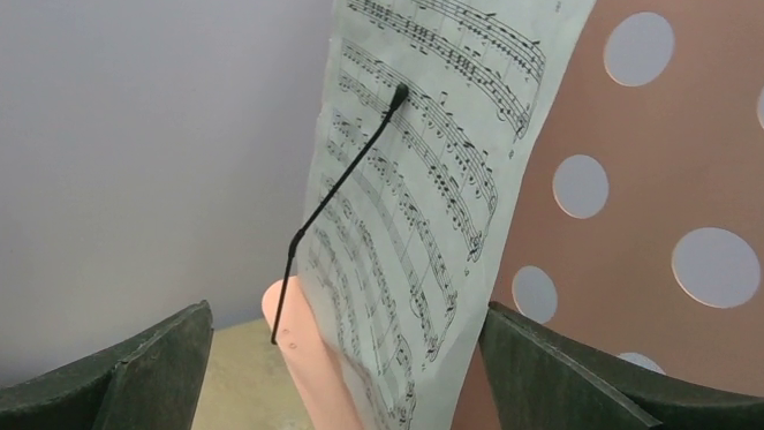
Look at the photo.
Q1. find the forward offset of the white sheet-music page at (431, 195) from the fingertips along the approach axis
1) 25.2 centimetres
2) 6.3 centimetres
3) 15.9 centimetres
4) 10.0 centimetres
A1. 2

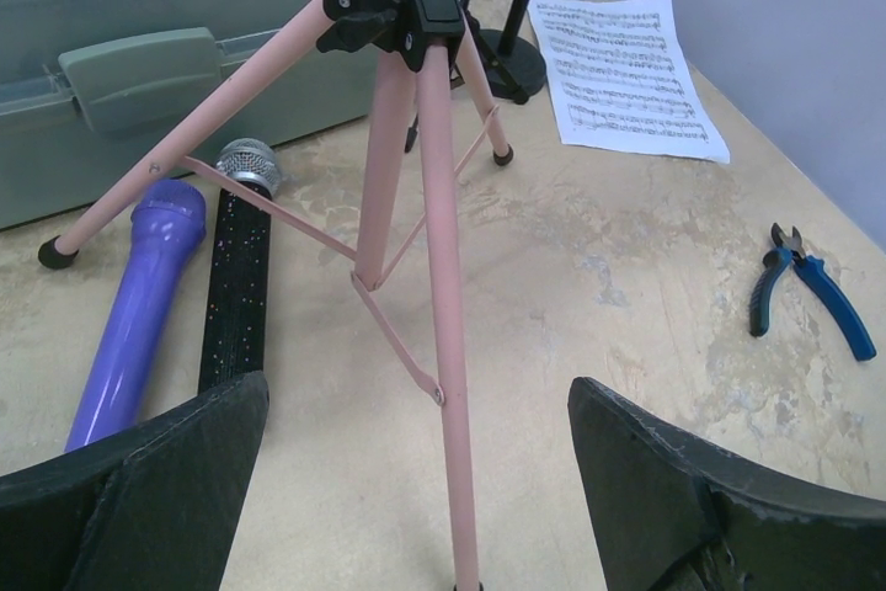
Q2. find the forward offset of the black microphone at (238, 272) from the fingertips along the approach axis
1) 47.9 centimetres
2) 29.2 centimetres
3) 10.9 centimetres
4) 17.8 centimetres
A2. 4

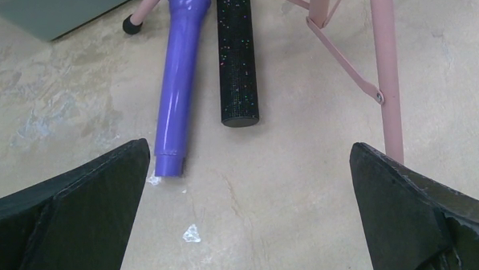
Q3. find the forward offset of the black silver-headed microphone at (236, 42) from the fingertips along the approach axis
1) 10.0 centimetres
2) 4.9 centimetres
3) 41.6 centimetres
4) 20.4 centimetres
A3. 4

